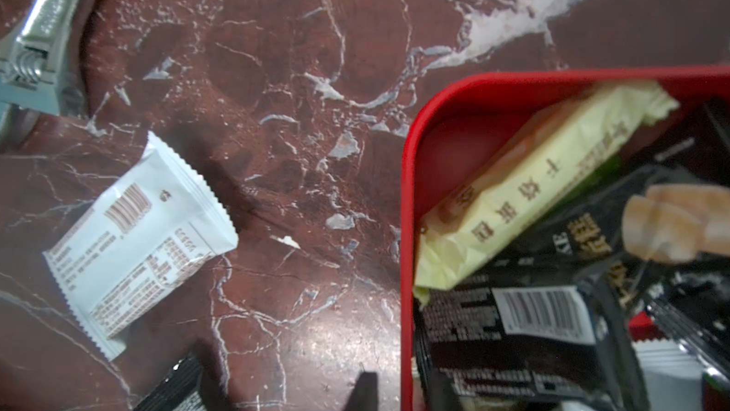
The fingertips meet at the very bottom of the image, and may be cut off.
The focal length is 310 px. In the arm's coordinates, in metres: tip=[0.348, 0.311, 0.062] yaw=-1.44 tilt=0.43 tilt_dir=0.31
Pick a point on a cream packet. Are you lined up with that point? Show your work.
Cream packet: at (579, 131)
Spot straight below the gripper: (402, 387)
Offset right in the picture ≈ 0.046 m
Offset up in the picture ≈ 0.071 m
Picture right, in the arm's axes = (cos(yaw), sin(yaw)) = (cos(-1.44), sin(-1.44)) = (0.130, -0.991)
Picture up, in the arm's axes = (-sin(yaw), cos(yaw)) = (0.991, 0.130)
Move = offset right × picture right + offset up × picture up = 0.046 × (0.130, -0.991) + 0.071 × (0.991, 0.130) = (0.076, -0.036) m
New position = tip + move = (0.348, 0.311) + (0.076, -0.036) = (0.424, 0.275) m
Distance to move = √(0.076² + (-0.036)²) = 0.084 m
Lined up (within 0.02 m)? 0.084 ≥ 0.02, so no
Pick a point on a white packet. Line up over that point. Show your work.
White packet: at (156, 225)
Spot straight below the gripper: (402, 387)
Offset right in the picture ≈ -0.108 m
Offset up in the picture ≈ 0.042 m
Picture right, in the arm's axes = (cos(yaw), sin(yaw)) = (cos(-1.44), sin(-1.44)) = (0.130, -0.991)
Picture up, in the arm's axes = (-sin(yaw), cos(yaw)) = (0.991, 0.130)
Move = offset right × picture right + offset up × picture up = -0.108 × (0.130, -0.991) + 0.042 × (0.991, 0.130) = (0.028, 0.112) m
New position = tip + move = (0.348, 0.311) + (0.028, 0.112) = (0.376, 0.423) m
Distance to move = √(0.028² + 0.112²) = 0.115 m
Already lined up (within 0.02 m)? 0.115 ≥ 0.02, so no
